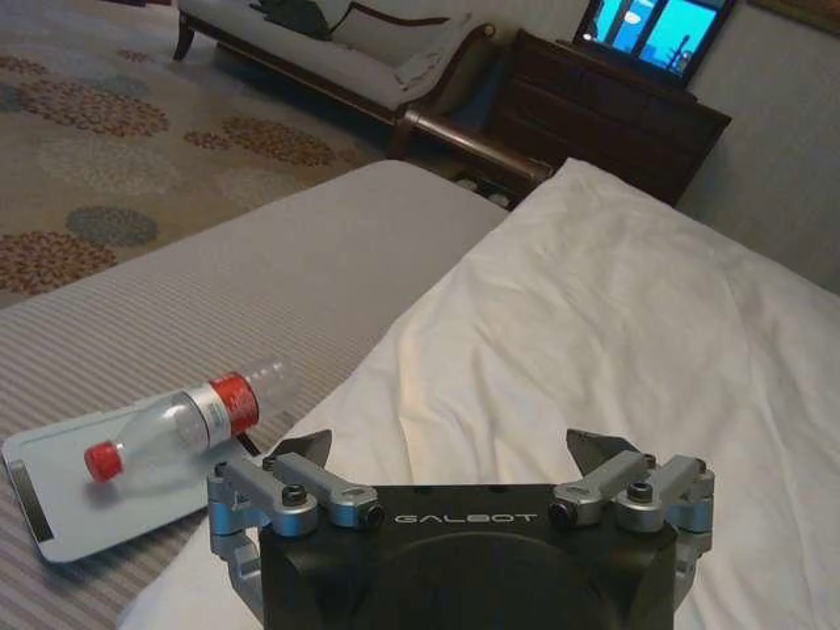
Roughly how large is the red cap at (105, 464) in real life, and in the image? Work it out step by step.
Real size ~ 3.0 cm
Endpoints: (96, 445), (112, 477)
Size in the image = sqrt((112 - 96)**2 + (477 - 445)**2) = 36 px
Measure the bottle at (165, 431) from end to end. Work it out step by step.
Real size ~ 20.8 cm
Endpoints: (87, 464), (296, 378)
Size in the image = sqrt((296 - 87)**2 + (464 - 378)**2) = 226 px
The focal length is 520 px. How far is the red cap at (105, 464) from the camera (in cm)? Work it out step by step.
Distance = focal length * real size / size in the image = 520 * 3.0 / 36 = 43.3 cm
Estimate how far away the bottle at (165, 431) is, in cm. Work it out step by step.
Distance = focal length * real size / size in the image = 520 * 20.8 / 226 = 47.9 cm
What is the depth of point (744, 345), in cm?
76.4
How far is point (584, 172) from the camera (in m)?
1.45
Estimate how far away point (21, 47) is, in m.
2.38
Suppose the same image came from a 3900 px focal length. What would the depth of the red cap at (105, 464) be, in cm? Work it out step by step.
Distance = focal length * real size / size in the image = 3900 * 3.0 / 36 = 325.0 cm
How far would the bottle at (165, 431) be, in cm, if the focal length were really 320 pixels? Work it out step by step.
Distance = focal length * real size / size in the image = 320 * 20.8 / 226 = 29.5 cm
